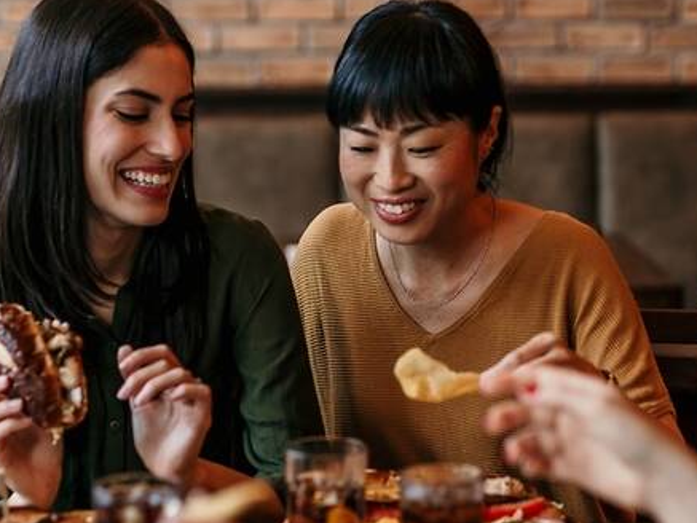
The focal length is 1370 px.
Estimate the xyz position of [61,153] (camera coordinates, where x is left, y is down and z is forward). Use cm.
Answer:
(45, -17, 215)

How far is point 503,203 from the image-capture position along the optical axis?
2.57 metres

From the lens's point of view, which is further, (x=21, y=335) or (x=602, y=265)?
(x=602, y=265)

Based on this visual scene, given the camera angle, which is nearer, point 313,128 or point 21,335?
point 21,335

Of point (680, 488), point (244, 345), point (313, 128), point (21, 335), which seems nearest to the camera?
point (680, 488)

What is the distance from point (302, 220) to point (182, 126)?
255 centimetres

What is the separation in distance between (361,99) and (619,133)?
2603 millimetres

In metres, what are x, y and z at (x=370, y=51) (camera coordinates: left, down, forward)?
(-0.04, -0.35, 2.31)

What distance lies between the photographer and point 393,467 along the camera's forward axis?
238 cm

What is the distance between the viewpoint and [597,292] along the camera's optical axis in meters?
2.39

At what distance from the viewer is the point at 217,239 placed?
2263 millimetres

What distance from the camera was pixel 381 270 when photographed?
2491 mm

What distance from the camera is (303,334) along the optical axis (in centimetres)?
224

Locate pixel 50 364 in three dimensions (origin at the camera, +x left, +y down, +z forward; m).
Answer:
(0.39, 0.14, 1.81)

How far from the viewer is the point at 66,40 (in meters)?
2.12

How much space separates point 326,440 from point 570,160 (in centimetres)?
338

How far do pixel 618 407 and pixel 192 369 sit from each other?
1.05 metres

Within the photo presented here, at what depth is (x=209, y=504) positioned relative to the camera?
42.2 inches

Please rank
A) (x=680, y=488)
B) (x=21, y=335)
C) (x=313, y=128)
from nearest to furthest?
(x=680, y=488) < (x=21, y=335) < (x=313, y=128)

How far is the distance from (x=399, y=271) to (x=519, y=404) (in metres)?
1.08

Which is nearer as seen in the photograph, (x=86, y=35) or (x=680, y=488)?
(x=680, y=488)

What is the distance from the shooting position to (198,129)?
186 inches

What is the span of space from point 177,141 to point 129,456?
0.49m
